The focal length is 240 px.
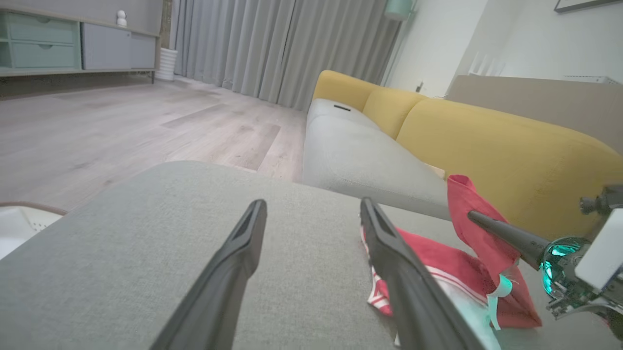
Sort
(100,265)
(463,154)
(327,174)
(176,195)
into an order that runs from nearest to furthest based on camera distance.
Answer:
(100,265), (176,195), (327,174), (463,154)

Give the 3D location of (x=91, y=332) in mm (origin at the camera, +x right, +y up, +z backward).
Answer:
(-169, -114, -173)

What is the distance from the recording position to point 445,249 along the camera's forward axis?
1.142 feet

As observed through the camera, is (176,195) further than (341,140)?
No

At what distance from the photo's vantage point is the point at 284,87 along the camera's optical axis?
3665 millimetres

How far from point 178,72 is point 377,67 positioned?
118.67 inches

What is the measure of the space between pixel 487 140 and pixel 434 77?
144.8 cm

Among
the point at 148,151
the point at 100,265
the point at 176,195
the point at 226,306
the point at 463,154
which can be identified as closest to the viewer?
the point at 226,306

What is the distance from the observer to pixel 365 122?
1794mm

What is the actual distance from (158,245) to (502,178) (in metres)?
0.99

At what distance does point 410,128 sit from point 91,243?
166.9cm

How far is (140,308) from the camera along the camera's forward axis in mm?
199

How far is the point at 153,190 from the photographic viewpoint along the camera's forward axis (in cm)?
36.0

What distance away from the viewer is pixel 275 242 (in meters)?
0.31

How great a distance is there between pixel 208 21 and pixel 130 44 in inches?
62.85

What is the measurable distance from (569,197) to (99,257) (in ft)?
3.54

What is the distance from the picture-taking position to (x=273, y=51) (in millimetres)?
3447

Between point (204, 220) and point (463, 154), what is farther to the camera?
point (463, 154)

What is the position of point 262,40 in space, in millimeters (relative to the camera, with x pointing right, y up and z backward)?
(-704, 2098, -3381)

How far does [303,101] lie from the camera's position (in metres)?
3.75

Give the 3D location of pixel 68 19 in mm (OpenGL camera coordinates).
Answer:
(-1585, 1091, -1432)

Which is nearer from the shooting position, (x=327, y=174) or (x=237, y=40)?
(x=327, y=174)

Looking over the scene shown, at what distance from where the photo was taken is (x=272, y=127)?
7.699 ft
